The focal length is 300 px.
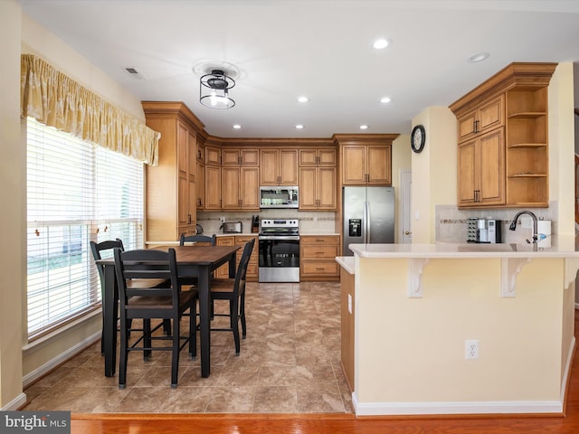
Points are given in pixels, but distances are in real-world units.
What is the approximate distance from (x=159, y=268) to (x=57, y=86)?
1.60 metres

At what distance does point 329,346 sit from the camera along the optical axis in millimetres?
2734

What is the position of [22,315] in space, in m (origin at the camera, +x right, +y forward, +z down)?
(-1.82, 2.06, 0.67)

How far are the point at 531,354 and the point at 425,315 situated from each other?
682 mm

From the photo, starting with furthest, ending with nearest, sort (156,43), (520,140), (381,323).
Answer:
(520,140) > (156,43) > (381,323)

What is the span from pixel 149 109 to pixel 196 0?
2.24 m

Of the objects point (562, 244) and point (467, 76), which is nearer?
point (562, 244)

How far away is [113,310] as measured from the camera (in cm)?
214

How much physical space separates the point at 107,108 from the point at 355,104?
277 centimetres

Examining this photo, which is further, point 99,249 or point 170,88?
point 170,88

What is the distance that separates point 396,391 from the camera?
178cm

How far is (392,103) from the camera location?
12.4ft

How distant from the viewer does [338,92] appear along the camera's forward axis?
11.3ft

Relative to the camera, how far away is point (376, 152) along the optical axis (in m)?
5.31

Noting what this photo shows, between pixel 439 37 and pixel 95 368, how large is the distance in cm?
371

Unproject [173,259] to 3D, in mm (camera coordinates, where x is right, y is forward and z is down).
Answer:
(-754, 1963, 273)

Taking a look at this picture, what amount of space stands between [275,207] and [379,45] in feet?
11.4

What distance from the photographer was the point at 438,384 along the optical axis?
179 cm

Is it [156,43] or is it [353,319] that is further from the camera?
[156,43]

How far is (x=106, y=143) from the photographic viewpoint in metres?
2.92

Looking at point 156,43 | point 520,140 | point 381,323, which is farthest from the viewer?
point 520,140

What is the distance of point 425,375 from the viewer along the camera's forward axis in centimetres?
179

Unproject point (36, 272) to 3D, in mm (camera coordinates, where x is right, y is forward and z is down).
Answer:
(-1873, 2242, 412)
